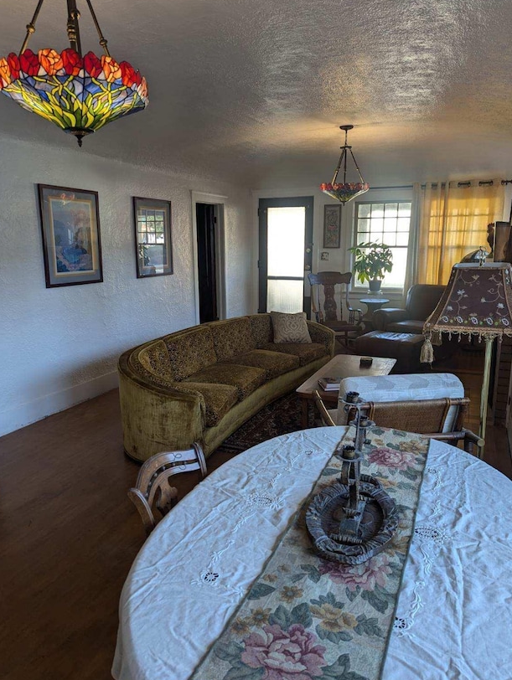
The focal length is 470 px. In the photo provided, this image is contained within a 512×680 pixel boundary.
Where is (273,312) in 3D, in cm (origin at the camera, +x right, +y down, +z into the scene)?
(20, -32, 543)

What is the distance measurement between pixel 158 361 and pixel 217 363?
86 cm

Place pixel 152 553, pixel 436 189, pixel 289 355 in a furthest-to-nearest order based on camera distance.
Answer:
1. pixel 436 189
2. pixel 289 355
3. pixel 152 553

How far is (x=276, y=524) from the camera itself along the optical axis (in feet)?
4.30

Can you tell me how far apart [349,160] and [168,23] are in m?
3.92

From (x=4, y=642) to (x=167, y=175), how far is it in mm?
4883

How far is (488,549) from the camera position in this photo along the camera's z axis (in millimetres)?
1183

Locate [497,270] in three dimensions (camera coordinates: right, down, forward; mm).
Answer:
(1066, -305, 2062)

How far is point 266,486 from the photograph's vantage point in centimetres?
152

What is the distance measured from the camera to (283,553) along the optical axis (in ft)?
3.89

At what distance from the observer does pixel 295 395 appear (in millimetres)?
4686

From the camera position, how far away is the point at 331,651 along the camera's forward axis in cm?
90

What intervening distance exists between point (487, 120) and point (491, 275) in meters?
2.30

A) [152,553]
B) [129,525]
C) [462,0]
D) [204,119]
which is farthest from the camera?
[204,119]

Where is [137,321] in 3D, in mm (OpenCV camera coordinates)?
(-1324, -210, 5246)

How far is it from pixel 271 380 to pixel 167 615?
3309mm

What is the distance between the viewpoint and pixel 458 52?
2395mm

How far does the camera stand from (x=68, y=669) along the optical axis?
1686mm

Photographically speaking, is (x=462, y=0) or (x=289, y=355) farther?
(x=289, y=355)

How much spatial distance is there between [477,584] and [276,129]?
12.3 feet

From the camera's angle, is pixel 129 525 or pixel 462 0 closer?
pixel 462 0

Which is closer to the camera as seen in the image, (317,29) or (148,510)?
(148,510)

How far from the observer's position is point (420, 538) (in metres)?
1.23
